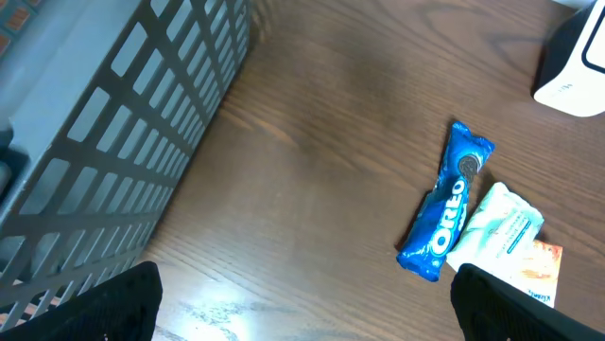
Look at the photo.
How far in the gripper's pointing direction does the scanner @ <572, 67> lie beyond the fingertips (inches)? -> 12.3 inches
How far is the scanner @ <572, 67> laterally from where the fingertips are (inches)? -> 12.6 inches to the right
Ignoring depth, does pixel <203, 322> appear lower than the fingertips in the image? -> yes
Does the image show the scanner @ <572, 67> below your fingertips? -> no
